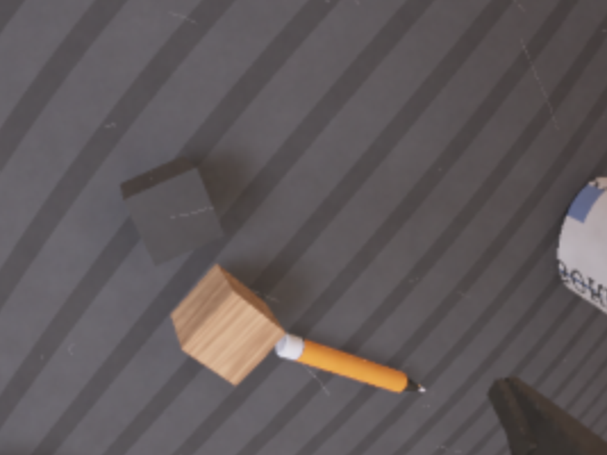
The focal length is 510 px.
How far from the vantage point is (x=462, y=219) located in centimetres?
22.8

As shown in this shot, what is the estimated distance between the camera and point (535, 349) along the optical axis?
0.28m

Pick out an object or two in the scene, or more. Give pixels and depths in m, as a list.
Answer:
- pen [344,365]: 0.216 m
- cube [171,210]: 0.153 m

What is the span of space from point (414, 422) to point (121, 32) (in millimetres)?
230

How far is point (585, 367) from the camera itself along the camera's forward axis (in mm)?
309

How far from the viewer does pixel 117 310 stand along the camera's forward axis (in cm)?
18.0

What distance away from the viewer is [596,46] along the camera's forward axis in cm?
23.1

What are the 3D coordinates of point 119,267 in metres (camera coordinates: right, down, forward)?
(-0.066, 0.014, 0.176)

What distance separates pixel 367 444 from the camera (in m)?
0.25

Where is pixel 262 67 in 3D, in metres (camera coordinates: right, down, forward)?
(-0.012, -0.057, 0.175)

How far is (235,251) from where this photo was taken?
0.19 m

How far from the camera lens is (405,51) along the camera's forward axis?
0.636 ft
